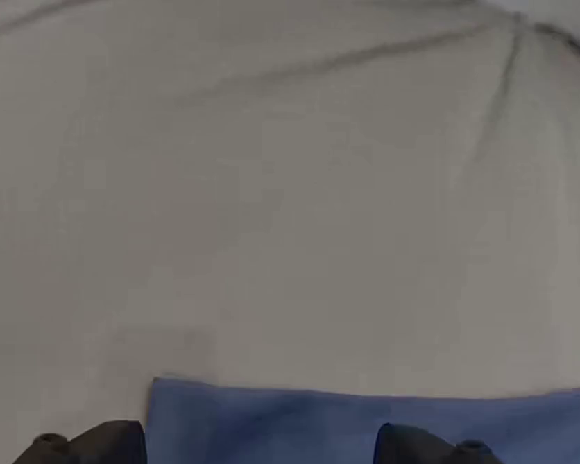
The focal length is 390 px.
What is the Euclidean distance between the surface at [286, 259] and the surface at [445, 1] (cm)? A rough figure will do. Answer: around 78 centimetres
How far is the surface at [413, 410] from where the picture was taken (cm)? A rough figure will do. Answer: around 18 centimetres
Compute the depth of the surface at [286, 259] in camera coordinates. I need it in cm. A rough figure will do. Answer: around 22 centimetres
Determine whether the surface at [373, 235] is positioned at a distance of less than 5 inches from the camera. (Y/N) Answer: N
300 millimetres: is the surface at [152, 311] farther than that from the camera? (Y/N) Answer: N
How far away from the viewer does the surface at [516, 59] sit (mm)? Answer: around 588 millimetres
